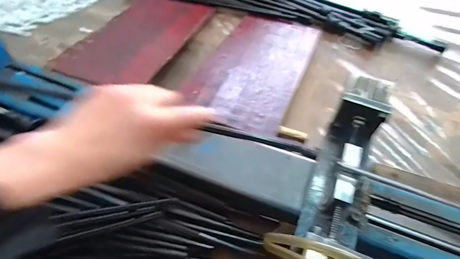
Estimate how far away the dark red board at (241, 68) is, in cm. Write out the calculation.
Endpoints: (280, 21), (231, 126)
True span ≈ 20.9 cm
Span in the image = √((280 − 231)² + (126 − 21)²) = 116 px
Focal length ≈ 300 px
Distance = focal length × true span / span in the image = 300 × 20.9 / 116 = 54.1 cm
